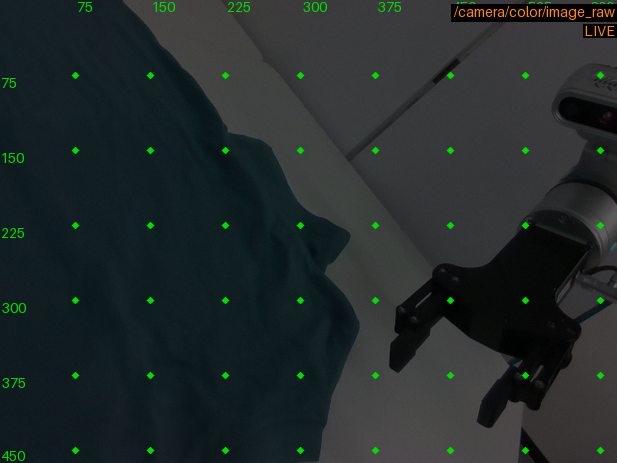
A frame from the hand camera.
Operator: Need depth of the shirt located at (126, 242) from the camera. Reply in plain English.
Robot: 0.354 metres or so.
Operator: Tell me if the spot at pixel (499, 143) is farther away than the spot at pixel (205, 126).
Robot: yes
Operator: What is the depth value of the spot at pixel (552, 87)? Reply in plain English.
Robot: I'd estimate 0.727 metres.
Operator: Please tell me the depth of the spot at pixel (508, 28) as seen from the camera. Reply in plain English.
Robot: That's 0.741 metres.
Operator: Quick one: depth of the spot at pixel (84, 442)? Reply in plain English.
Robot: It's about 0.249 metres away.
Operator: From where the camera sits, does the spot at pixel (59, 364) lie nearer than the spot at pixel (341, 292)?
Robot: yes
